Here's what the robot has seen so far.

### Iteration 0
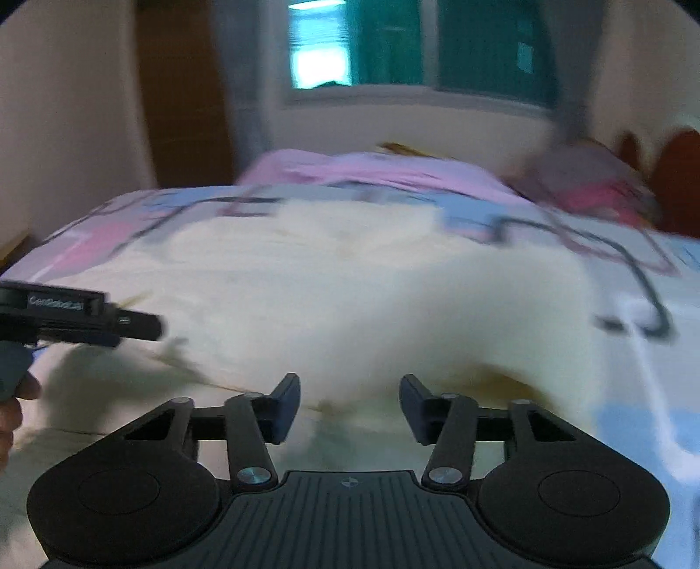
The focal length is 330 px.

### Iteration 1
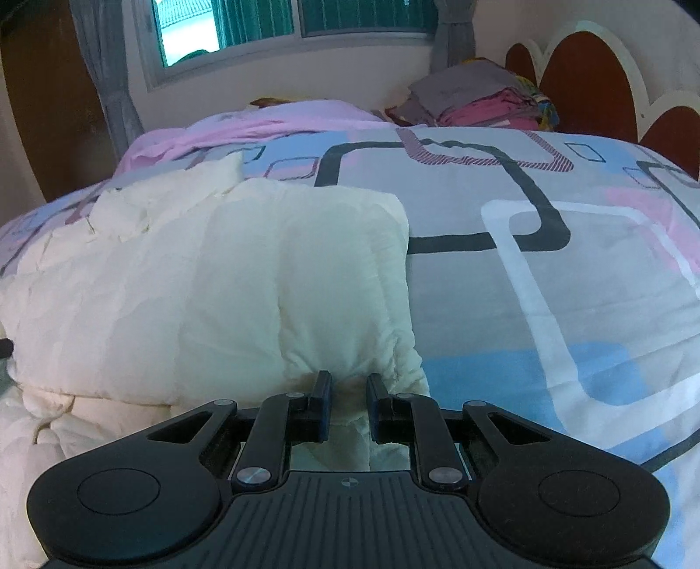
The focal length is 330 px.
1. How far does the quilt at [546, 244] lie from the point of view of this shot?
0.241 m
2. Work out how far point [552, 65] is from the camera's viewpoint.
0.932 m
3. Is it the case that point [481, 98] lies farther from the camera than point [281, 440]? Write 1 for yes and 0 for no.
1
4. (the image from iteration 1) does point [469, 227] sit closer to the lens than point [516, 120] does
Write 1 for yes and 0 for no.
1
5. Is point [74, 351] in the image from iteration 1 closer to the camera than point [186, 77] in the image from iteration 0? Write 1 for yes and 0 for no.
1
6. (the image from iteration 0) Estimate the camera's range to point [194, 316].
0.276 m
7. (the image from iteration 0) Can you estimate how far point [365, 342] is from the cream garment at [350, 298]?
0.057 m
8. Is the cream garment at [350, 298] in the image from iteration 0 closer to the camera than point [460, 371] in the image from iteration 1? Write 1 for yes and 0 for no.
0
